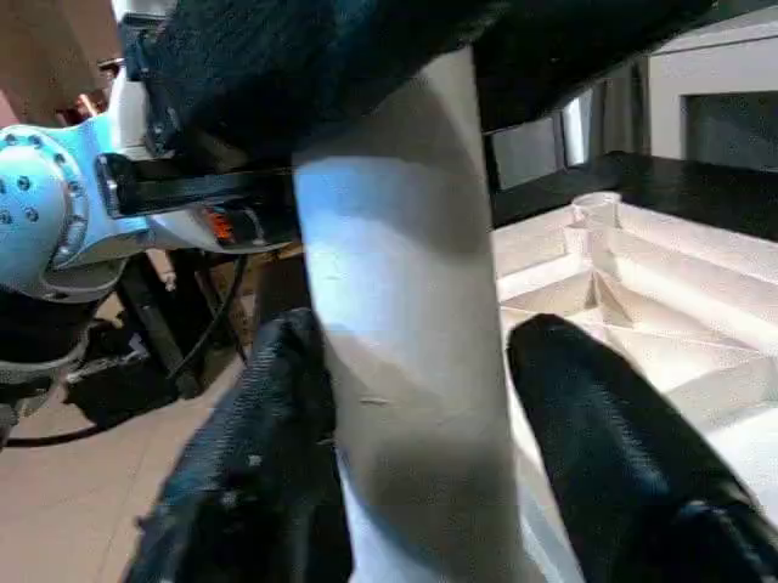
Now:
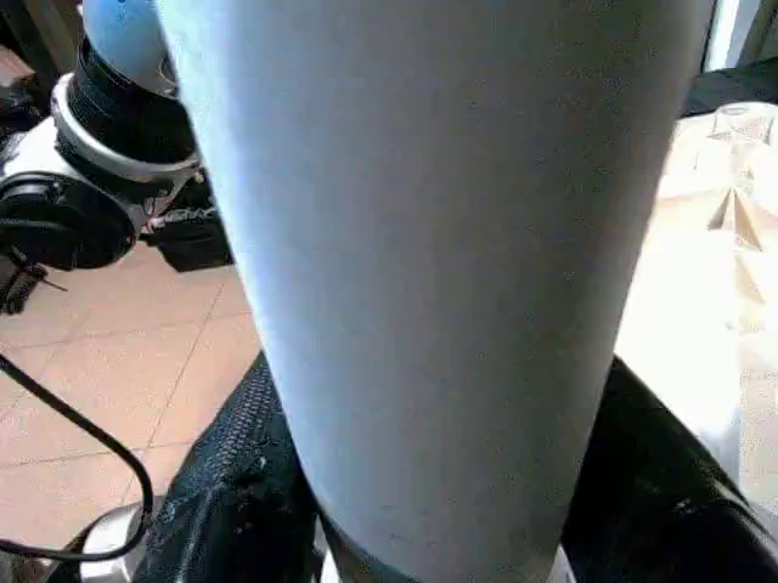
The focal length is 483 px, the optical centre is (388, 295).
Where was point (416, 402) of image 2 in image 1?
out of view
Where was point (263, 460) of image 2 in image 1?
on the gripper
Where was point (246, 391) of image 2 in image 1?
on the gripper
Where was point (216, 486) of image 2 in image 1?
on the gripper
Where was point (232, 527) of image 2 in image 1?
on the gripper
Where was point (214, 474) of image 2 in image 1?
on the gripper
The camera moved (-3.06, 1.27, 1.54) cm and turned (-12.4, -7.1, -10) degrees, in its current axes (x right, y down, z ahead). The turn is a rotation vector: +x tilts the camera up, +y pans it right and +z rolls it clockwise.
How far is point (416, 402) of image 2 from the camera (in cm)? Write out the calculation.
Same point in image 1: out of view, so can't triangulate
Depth by eye ~ 5.3 cm
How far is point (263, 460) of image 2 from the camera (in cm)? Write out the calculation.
Same point in image 1: it moves with the camera, so can't triangulate
Depth by eye ~ 6.9 cm
